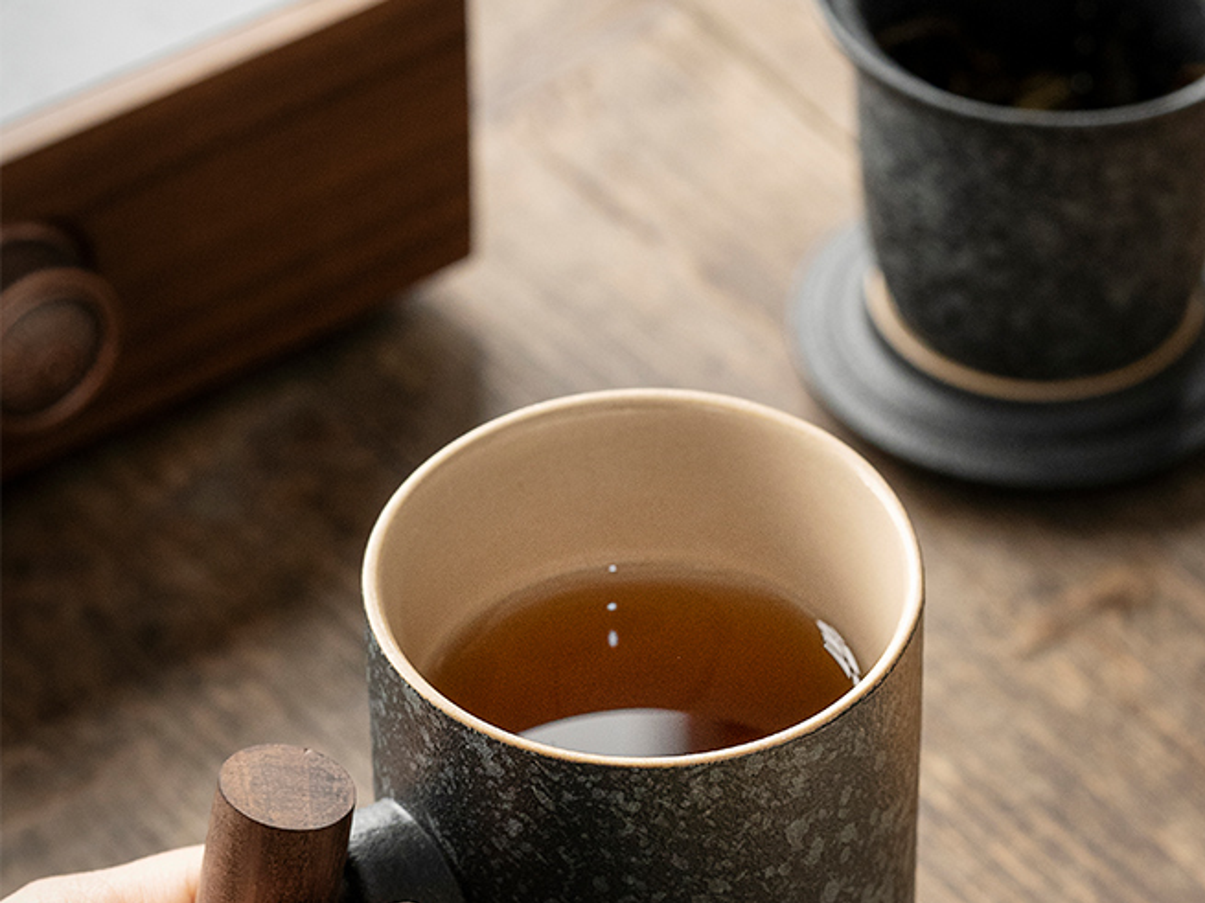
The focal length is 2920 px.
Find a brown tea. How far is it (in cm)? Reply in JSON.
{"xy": [646, 664], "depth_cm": 46.5}
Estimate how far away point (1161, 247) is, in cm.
60.5
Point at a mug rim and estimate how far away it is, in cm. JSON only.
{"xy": [644, 400], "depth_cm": 44.7}
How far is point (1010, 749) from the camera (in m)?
0.595
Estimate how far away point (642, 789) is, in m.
0.399
